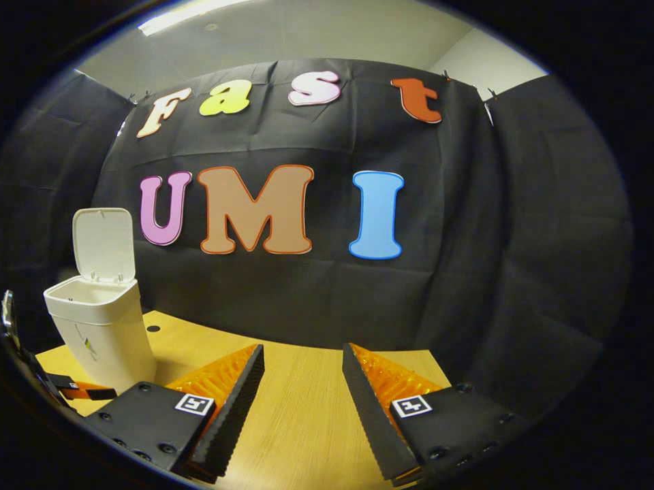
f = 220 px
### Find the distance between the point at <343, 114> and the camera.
About 58.1 cm from the camera.

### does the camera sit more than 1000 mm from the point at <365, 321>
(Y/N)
N

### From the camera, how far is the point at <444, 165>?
Looks like 56.4 cm.

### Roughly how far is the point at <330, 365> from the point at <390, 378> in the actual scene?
I get 53.8 cm.

